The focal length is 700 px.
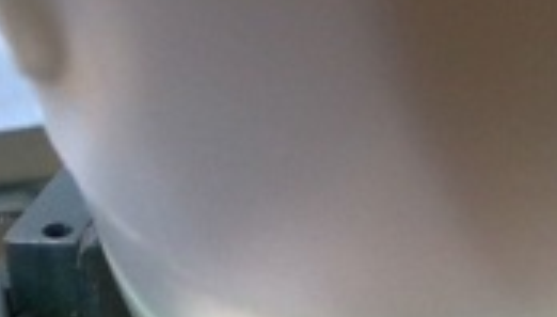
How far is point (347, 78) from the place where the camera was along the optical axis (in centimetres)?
4.0

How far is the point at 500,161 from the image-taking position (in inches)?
1.68

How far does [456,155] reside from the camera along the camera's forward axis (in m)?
0.043

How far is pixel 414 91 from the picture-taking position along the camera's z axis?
0.039 metres

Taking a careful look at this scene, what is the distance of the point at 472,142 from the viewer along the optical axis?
0.042 meters

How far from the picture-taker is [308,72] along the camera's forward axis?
0.040m
